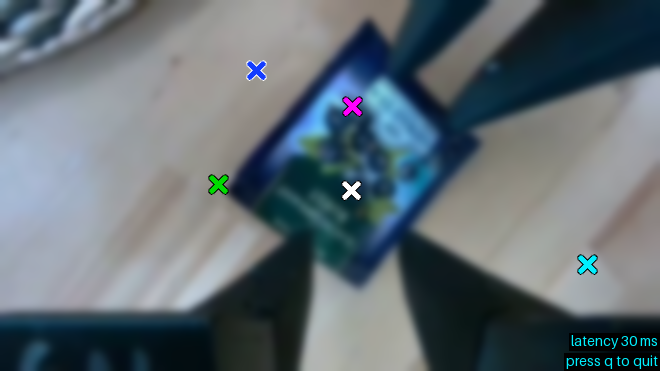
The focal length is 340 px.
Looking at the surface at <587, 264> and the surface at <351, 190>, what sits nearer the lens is the surface at <351, 190>.
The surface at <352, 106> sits 4.6 inches from the camera.
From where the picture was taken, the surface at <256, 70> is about 4.3 inches away.
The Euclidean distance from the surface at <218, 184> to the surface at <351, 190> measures 1.9 inches.
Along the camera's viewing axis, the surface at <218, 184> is 4.4 inches out.
